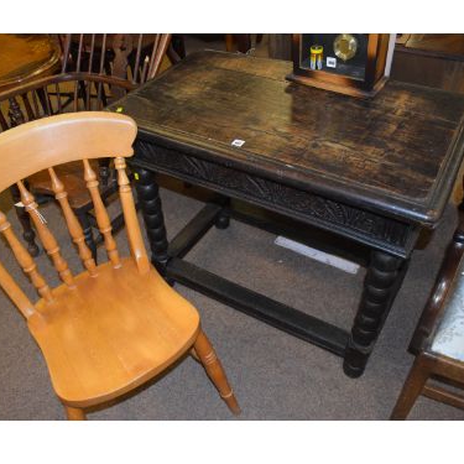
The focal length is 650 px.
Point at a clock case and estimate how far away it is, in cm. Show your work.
Pixel: (344, 76)
Edge pixels: (293, 63), (390, 63)
Span in the image = 390 - 293 = 97 px
Actual span: about 23.4 cm
Distance = focal length * actual span / span in the image = 650 * 23.4 / 97 = 156.8 cm
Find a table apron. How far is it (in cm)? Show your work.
Pixel: (282, 198)
Edge pixels: (136, 151), (413, 243)
Span in the image = sqrt((413 - 136)^2 + (243 - 151)^2) = 292 px
Actual span: about 66.7 cm
Distance = focal length * actual span / span in the image = 650 * 66.7 / 292 = 148.5 cm
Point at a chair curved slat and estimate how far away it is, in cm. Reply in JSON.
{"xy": [24, 161], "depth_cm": 138.2}
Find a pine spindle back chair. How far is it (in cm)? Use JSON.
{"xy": [89, 302], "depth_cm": 153.0}
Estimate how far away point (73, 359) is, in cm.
140.9
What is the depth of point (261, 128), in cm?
152.6
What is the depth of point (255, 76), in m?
1.73
